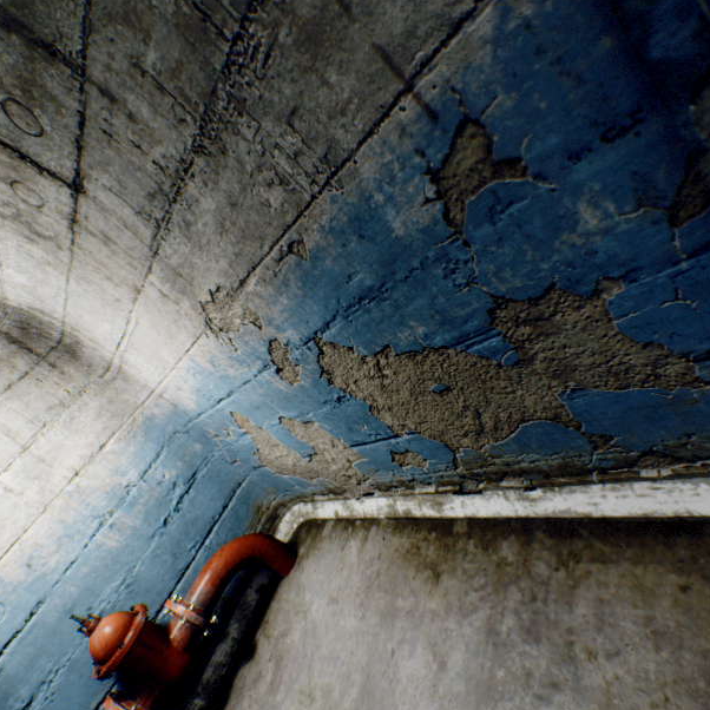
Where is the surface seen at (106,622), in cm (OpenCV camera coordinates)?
(-143, 154, 217)

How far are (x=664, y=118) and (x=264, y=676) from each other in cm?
309

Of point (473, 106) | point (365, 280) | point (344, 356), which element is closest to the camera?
point (473, 106)

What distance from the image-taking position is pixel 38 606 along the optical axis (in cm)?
220

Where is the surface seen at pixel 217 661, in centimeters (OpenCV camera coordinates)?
(-95, 211, 260)

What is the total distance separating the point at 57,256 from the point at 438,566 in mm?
2401

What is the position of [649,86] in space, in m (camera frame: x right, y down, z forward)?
(0.51, -0.46, 0.65)

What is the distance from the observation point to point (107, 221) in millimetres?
1484

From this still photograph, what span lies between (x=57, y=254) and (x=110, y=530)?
1816mm

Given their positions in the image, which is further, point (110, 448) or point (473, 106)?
point (110, 448)

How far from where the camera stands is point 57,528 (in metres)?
2.36

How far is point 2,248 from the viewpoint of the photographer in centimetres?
182

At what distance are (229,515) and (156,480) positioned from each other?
62 cm

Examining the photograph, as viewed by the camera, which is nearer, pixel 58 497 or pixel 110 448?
pixel 58 497

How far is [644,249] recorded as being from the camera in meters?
0.84

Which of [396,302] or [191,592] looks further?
[191,592]

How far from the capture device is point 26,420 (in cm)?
243

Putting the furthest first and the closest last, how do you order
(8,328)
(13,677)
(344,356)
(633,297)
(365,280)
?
(8,328) > (13,677) > (344,356) > (365,280) > (633,297)

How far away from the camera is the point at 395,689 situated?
1651 millimetres

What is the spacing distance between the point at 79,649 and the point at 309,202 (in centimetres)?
291

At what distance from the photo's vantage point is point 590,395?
3.90 feet

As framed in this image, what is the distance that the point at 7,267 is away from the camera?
195 centimetres

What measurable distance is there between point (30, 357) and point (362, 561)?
256 centimetres
